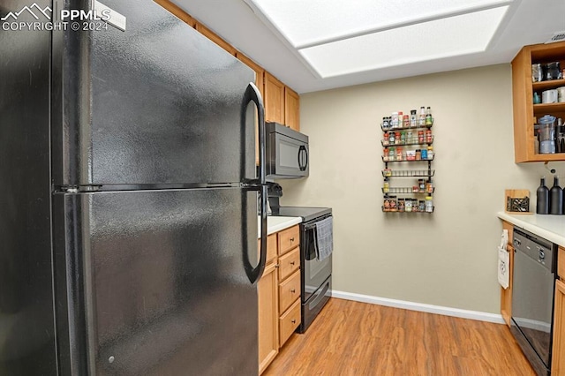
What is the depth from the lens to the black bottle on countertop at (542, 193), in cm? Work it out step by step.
Edges: (542, 177), (542, 214)
Real span across the line of sight ≈ 29.3 cm
Apparent span = 214 − 177 = 37 px
Focal length ≈ 290 px
Depth = focal length × real span ÷ apparent span = 290 × 29.3 ÷ 37 = 229.6 cm
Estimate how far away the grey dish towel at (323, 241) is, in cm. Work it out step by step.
Edges: (323, 218), (324, 258)
Real span across the line of sight ≈ 36.5 cm
Apparent span = √((324 − 323)² + (258 − 218)²) = 40 px
Depth = focal length × real span ÷ apparent span = 290 × 36.5 ÷ 40 = 264.6 cm
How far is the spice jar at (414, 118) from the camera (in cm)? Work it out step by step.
Edges: (413, 109), (413, 126)
Real span across the line of sight ≈ 16.1 cm
Apparent span = 126 − 109 = 17 px
Depth = focal length × real span ÷ apparent span = 290 × 16.1 ÷ 17 = 274.6 cm
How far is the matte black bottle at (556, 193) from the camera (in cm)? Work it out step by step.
Edges: (557, 175), (557, 215)
Real span across the line of sight ≈ 30.1 cm
Apparent span = 215 − 175 = 40 px
Depth = focal length × real span ÷ apparent span = 290 × 30.1 ÷ 40 = 218.2 cm
